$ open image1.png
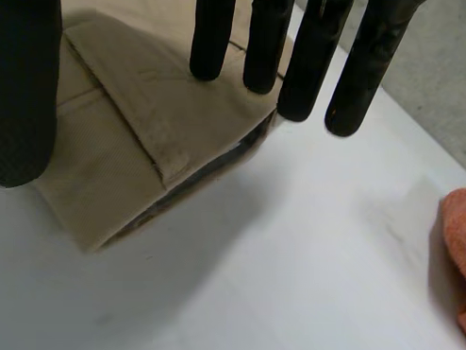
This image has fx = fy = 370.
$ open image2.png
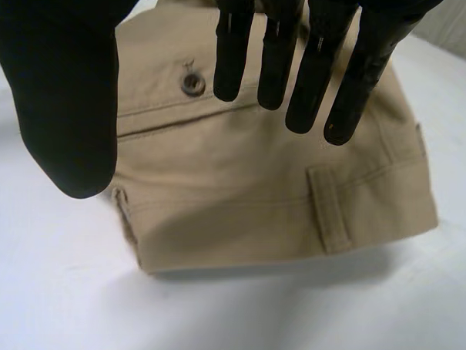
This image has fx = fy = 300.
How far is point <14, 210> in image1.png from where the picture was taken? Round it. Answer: 12 cm
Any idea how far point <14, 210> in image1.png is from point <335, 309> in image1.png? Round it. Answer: 15 cm
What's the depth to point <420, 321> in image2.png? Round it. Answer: 19 cm
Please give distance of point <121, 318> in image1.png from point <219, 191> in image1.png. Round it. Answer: 8 cm
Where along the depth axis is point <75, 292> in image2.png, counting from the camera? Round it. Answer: 17 cm
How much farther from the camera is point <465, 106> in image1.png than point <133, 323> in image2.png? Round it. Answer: 40 cm
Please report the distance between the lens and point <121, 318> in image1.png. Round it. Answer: 12 cm
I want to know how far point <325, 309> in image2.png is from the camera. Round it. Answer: 19 cm
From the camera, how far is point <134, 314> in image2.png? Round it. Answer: 17 cm
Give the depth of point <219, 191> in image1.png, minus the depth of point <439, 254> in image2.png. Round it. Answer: -5 cm
